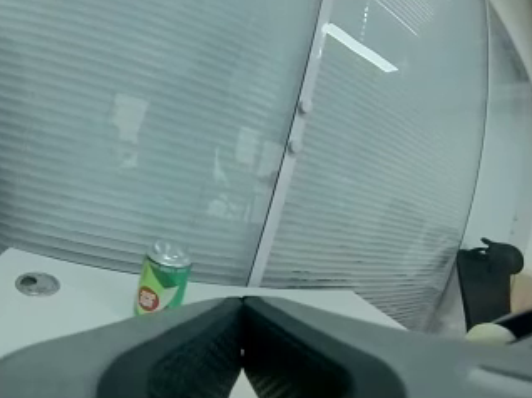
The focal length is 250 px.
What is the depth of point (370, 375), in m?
0.046
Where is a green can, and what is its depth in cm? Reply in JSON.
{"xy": [168, 266], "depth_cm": 29.5}
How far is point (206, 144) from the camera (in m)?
0.514
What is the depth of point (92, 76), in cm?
41.9
